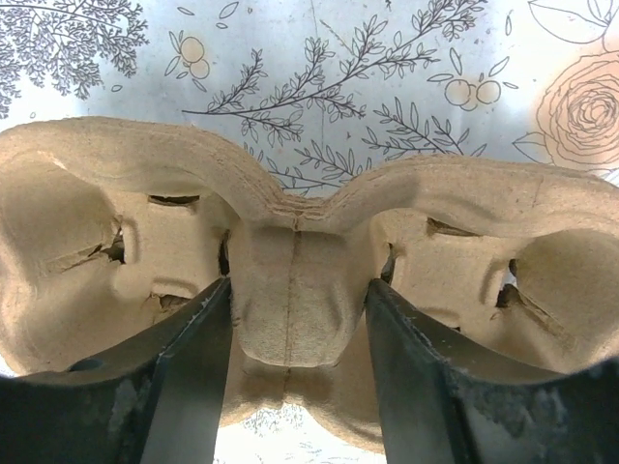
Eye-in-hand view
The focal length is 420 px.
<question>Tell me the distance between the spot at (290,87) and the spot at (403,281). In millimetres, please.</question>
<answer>They're about 87 millimetres apart.</answer>
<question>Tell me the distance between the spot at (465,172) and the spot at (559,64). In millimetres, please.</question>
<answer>They're about 74 millimetres apart.</answer>
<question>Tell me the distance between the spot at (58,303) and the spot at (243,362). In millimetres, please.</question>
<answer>They're about 68 millimetres apart.</answer>
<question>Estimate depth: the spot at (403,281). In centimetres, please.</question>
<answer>Approximately 14.5 centimetres.</answer>
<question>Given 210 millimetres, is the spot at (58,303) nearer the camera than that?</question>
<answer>Yes</answer>
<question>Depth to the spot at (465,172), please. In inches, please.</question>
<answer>Close to 4.2 inches.</answer>
